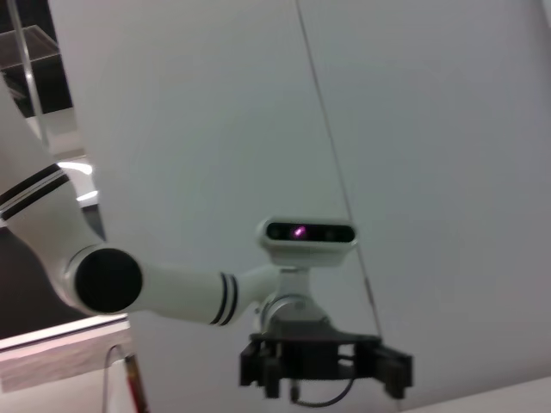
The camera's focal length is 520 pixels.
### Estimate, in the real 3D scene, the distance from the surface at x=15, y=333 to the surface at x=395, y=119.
They're about 3110 millimeters apart.

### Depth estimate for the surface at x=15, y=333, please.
Maybe 3193 millimeters.

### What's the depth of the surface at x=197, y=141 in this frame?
It's 811 millimeters away.

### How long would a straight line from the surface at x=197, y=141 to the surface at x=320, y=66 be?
Just about 225 millimeters.

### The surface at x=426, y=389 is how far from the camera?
Approximately 809 millimeters.

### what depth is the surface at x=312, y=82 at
About 817 millimeters from the camera.

